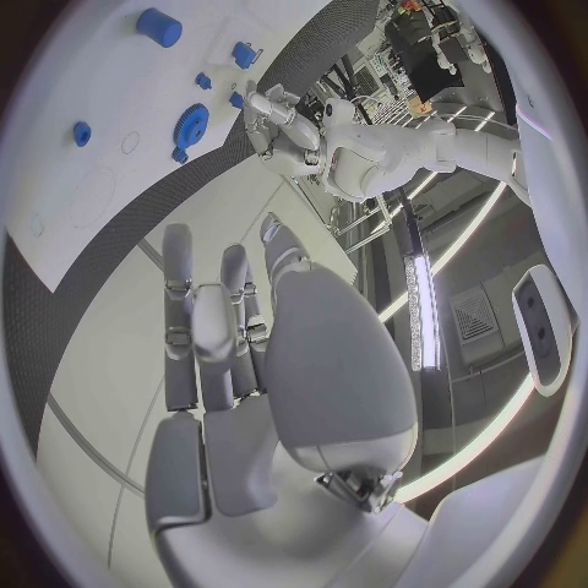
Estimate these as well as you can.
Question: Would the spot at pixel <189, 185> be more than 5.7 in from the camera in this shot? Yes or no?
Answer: Yes.

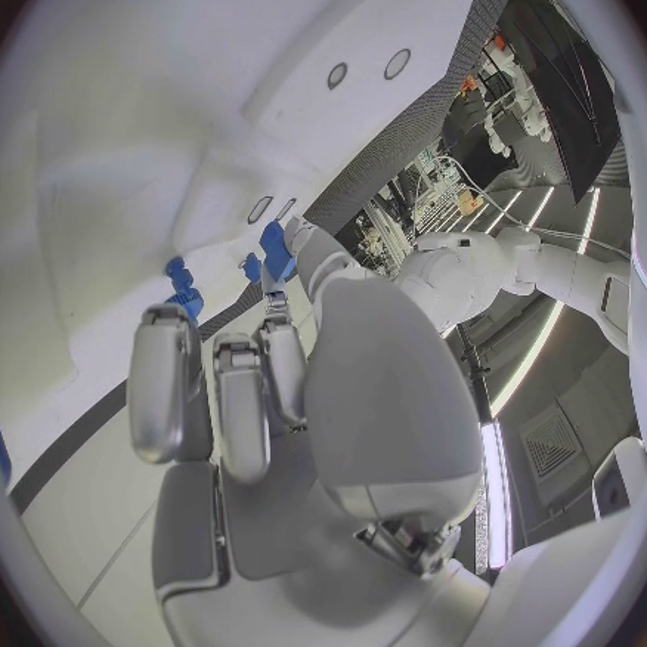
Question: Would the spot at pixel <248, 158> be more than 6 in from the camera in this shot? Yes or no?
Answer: No.

